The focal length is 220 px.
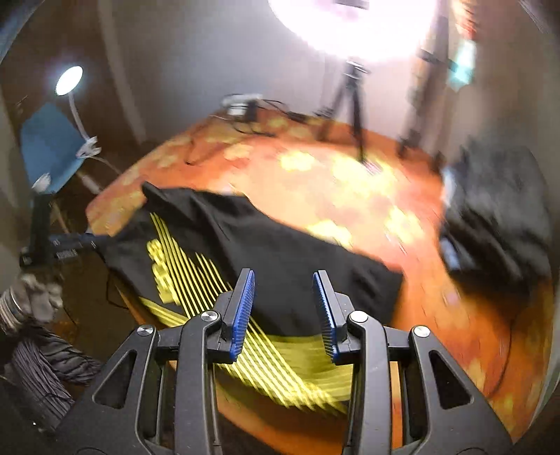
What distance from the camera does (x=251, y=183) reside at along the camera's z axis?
0.40m

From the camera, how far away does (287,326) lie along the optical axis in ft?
0.71

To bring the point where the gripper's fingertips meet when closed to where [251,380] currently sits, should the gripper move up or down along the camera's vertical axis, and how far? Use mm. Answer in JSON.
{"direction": "down", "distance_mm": 132}

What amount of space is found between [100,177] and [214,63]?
48.97 inches

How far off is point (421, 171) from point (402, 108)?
16.0 centimetres

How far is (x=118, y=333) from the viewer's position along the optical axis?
1.738 feet

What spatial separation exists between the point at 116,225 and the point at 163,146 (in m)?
0.34

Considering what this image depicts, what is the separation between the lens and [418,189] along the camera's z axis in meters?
0.36

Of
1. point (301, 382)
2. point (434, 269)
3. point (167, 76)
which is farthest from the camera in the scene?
point (167, 76)

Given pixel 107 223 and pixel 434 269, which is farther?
pixel 107 223

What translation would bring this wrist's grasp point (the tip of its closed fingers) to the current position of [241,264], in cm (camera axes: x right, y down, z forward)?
(-5.2, 1.8, 14.0)

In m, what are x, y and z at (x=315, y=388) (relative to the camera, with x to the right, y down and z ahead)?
(0.036, 0.173, 0.172)

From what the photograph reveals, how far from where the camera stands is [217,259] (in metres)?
0.28

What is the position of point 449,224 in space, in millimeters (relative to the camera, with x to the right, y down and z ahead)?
(233, 4, 232)

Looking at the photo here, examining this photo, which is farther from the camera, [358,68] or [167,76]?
[167,76]

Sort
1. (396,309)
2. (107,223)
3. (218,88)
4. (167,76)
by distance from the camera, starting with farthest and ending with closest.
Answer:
(167,76)
(218,88)
(107,223)
(396,309)

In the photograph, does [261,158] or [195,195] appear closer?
[195,195]

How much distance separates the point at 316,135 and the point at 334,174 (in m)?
0.17

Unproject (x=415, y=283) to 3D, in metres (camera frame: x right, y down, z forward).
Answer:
(0.184, 0.085, 0.246)

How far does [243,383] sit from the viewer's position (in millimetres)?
186

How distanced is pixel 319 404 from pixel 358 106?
46.2 centimetres

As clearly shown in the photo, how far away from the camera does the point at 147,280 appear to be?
0.883 feet

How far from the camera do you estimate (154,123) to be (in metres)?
1.25

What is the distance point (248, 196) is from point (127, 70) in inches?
63.03

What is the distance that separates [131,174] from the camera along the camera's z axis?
1.670 feet

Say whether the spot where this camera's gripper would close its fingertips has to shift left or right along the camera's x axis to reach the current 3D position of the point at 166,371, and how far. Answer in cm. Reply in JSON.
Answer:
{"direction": "left", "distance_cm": 4.3}

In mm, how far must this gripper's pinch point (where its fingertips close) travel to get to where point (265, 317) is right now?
122
